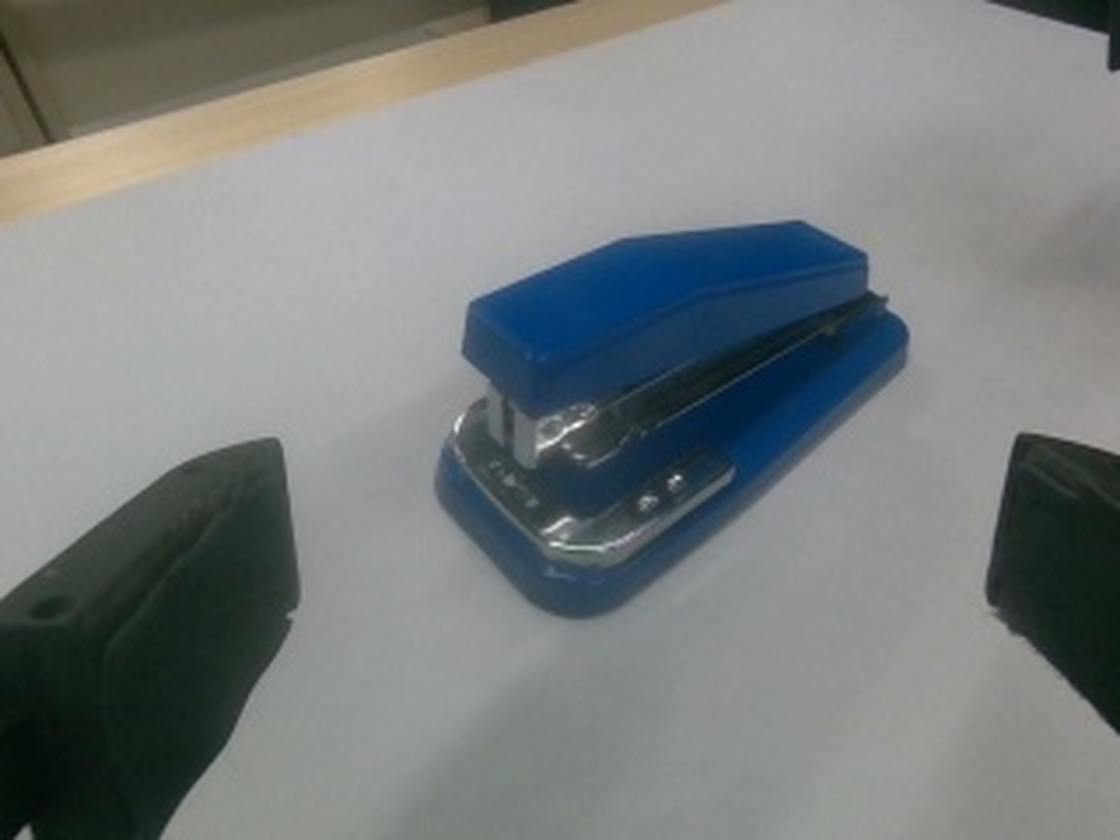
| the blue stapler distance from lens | 155 mm |
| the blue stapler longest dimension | 113 mm |
